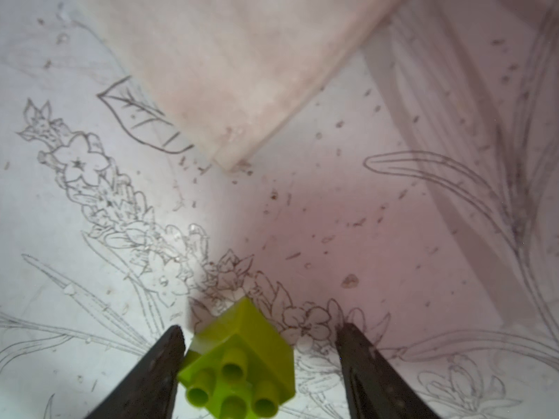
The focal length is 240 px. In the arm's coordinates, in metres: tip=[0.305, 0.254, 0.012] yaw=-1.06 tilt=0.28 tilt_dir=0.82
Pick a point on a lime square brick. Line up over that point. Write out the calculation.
Lime square brick: at (240, 362)
Where the gripper would land: (262, 339)
Error right in the image ≈ -0.006 m
Error up in the image ≈ 0.007 m (measured parallel to the ground, though from here the point appears below the landing spot)
Image right, in the arm's axes = (cos(yaw), sin(yaw)) = (cos(-1.06), sin(-1.06)) = (0.489, -0.872)
Image up, in the arm's axes = (-sin(yaw), cos(yaw)) = (0.872, 0.489)
Move = error right × image right + error up × image up = -0.006 × (0.489, -0.872) + 0.007 × (0.872, 0.489) = (0.003, 0.009) m
Goal = tip + move = (0.305, 0.254) + (0.003, 0.009) = (0.308, 0.263) m
Length of the move = √(0.003² + 0.009²) = 0.009 m
Already lined up (within 0.02 m)? 0.009 < 0.02, so yes
